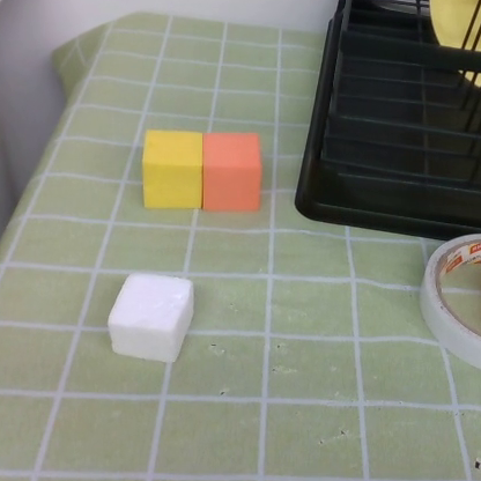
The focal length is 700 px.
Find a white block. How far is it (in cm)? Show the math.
Location: (152, 311)
Edge pixels: (144, 359), (156, 275)
Size in pixels = √((156 − 144)² + (359 − 275)²) = 85 px
Real size ≈ 4.4 cm
Distance from the camera = focal length × real size / size in pixels = 700 × 4.4 / 85 = 36.2 cm
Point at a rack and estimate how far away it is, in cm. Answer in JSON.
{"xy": [422, 148], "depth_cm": 50.8}
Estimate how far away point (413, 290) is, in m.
0.430
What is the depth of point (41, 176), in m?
0.473
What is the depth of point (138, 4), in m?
0.686
